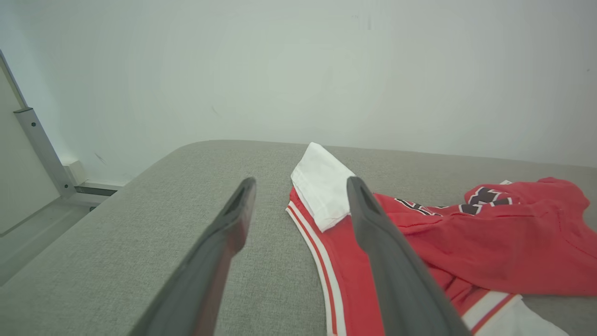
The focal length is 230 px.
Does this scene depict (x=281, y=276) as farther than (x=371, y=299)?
Yes

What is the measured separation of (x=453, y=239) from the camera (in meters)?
0.21

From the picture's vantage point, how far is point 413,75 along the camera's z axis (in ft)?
1.88

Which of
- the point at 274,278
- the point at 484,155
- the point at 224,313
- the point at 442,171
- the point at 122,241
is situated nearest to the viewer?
the point at 224,313

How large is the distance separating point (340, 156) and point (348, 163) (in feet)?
0.12

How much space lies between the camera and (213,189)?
0.34 m

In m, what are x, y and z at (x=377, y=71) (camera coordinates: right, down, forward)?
(0.203, -0.274, 0.576)

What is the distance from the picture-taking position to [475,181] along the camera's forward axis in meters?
0.37

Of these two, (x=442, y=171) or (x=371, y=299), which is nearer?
(x=371, y=299)

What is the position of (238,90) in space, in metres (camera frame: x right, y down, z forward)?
(-0.167, -0.243, 0.625)

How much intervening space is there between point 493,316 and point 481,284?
25 millimetres

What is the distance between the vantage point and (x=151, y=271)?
226mm

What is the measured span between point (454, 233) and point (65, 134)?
1.09 metres

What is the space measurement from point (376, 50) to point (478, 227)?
500 mm

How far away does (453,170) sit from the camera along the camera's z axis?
1.328 ft

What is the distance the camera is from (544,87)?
21.62 inches

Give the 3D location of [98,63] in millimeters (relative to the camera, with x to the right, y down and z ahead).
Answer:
(-570, -326, 616)

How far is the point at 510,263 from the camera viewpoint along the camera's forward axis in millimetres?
198

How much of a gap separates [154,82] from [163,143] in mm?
184

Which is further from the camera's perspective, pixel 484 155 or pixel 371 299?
pixel 484 155

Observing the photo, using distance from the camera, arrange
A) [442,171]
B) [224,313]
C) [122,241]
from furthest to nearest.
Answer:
1. [442,171]
2. [122,241]
3. [224,313]

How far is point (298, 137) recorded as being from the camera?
0.68 metres

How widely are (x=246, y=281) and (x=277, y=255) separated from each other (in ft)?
0.13
